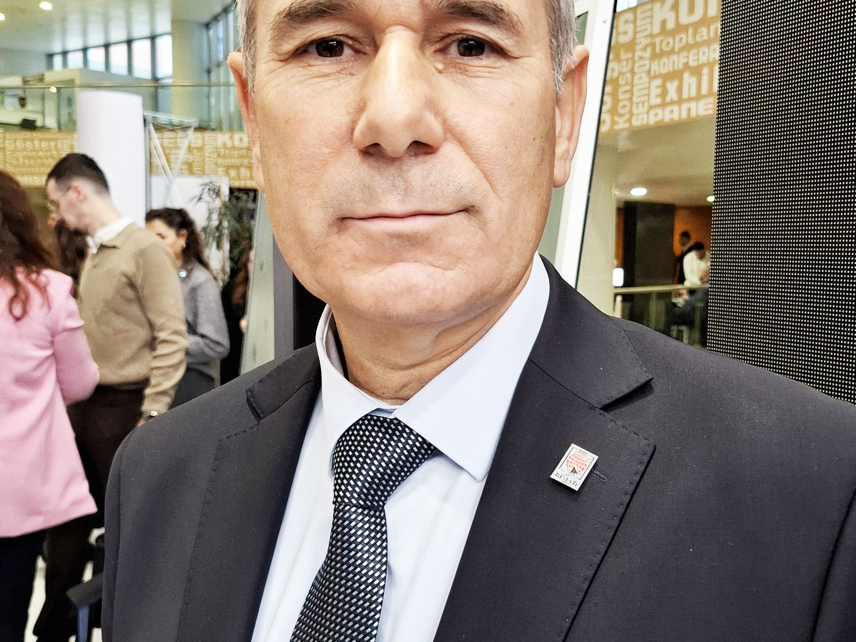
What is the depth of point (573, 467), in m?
0.514
